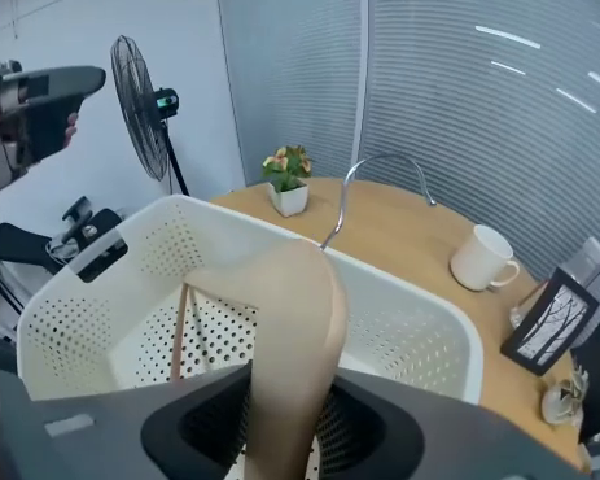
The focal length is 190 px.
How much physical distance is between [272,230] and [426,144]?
0.744 m

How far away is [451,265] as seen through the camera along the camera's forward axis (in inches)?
12.79

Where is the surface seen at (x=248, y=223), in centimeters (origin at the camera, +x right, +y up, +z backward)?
(-4.8, 1.6, -18.1)

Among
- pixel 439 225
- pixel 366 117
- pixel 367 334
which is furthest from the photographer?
pixel 366 117

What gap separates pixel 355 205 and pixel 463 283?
300 millimetres

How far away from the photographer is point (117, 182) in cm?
109.9

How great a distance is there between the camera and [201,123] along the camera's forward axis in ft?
4.360

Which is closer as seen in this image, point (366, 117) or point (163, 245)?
point (163, 245)

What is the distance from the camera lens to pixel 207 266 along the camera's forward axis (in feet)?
0.906

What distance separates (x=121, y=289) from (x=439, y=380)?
350 millimetres

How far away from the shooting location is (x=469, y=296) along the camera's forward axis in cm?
28.1

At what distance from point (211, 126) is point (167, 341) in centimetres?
164.4

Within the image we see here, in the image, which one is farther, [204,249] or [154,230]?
[204,249]

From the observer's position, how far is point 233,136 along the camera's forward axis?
151.7cm

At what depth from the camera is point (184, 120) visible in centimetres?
124.0

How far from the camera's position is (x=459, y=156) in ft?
1.823

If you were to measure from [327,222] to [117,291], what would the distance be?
39.8 centimetres

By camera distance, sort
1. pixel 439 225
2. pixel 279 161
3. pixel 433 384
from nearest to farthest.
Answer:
1. pixel 433 384
2. pixel 279 161
3. pixel 439 225

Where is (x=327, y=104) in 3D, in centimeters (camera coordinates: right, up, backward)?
(12.9, 63.1, -84.2)

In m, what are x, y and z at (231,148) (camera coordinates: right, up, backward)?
(-0.565, 0.783, -1.563)

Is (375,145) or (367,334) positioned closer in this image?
(367,334)

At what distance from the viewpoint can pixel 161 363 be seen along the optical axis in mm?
179

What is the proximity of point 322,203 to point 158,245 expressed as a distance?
38.2 cm
